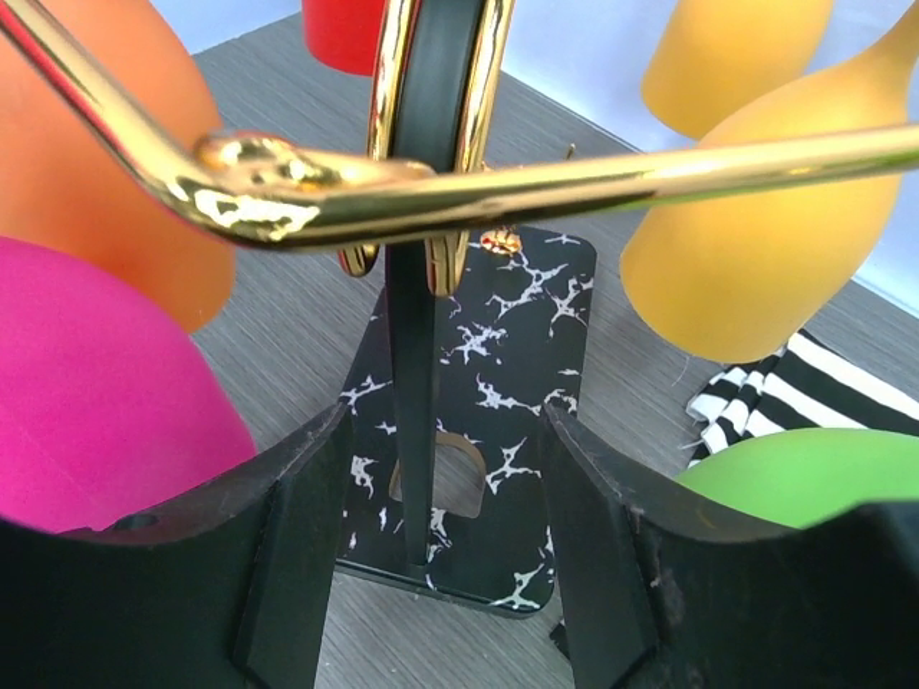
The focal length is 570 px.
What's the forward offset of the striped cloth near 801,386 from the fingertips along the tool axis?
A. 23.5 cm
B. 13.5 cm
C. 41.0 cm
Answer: B
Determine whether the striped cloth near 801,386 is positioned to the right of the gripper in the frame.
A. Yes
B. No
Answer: A
